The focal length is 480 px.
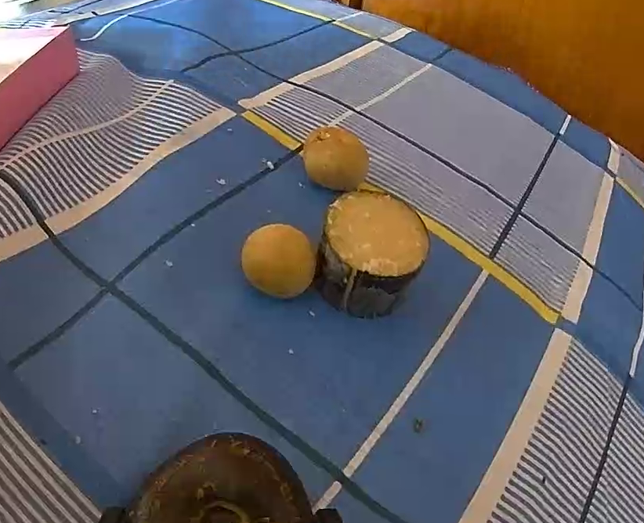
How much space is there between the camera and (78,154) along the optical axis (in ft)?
0.60

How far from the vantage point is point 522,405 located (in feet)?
0.49

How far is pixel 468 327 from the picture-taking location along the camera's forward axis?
166mm

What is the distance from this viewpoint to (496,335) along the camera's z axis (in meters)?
0.17

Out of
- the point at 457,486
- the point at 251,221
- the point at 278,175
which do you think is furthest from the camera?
the point at 278,175

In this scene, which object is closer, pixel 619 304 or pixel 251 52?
pixel 619 304

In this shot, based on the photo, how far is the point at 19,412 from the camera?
11.2 cm

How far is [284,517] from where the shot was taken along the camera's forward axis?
93 millimetres

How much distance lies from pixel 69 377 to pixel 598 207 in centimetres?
27.0

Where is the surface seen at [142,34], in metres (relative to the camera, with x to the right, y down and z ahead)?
(-0.098, -0.147, 0.261)

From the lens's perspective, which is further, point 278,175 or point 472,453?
point 278,175

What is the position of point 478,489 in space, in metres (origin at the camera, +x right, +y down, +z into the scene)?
(0.050, 0.064, 0.127)

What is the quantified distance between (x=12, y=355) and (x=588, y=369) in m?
0.20

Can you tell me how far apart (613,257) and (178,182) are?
0.684 ft

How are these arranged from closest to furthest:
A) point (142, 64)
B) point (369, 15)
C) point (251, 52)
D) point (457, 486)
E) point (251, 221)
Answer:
1. point (457, 486)
2. point (251, 221)
3. point (142, 64)
4. point (251, 52)
5. point (369, 15)

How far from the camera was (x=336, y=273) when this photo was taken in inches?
5.87

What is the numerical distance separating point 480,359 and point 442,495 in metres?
0.05

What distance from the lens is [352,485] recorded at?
12.1cm

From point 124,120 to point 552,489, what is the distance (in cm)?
22.6

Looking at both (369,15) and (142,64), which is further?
(369,15)

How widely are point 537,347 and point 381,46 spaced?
0.759 feet

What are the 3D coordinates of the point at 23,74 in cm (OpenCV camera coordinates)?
(-12.8, -9.7, 18.2)

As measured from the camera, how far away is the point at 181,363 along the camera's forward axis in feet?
0.44
